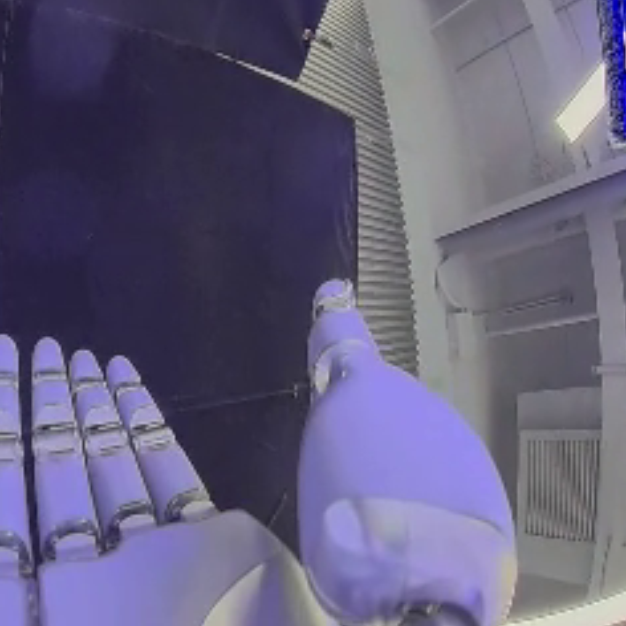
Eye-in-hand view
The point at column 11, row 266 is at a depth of 0.57 m.
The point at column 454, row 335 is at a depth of 1.96 m.
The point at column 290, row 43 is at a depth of 1.10 m.
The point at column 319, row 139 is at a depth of 1.28 m.
